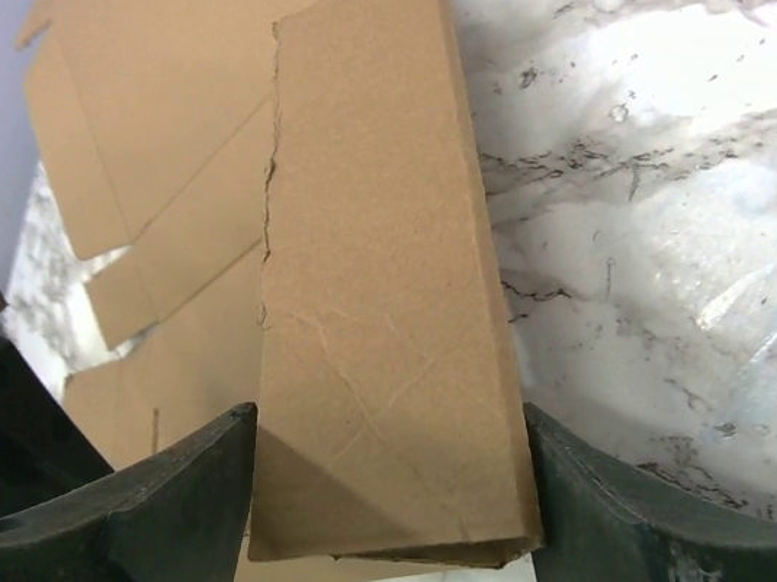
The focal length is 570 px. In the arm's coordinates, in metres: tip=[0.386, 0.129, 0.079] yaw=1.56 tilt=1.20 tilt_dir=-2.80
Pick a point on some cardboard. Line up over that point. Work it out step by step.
Cardboard: at (150, 83)
Going straight down, the gripper lands at: (383, 416)
Offset right in the picture ≈ -0.220 m
Offset up in the picture ≈ 0.219 m
Picture right, in the arm's axes = (cos(yaw), sin(yaw)) = (cos(1.56), sin(1.56)) = (0.011, 1.000)
Picture up, in the arm's axes = (-sin(yaw), cos(yaw)) = (-1.000, 0.011)
Move = offset right × picture right + offset up × picture up = -0.220 × (0.011, 1.000) + 0.219 × (-1.000, 0.011) = (-0.221, -0.218) m
Target = tip + move = (0.386, 0.129) + (-0.221, -0.218) = (0.165, -0.089) m
Distance to move = √((-0.221)² + (-0.218)²) = 0.310 m
Lined up already (within 0.02 m)? 0.310 ≥ 0.02, so no
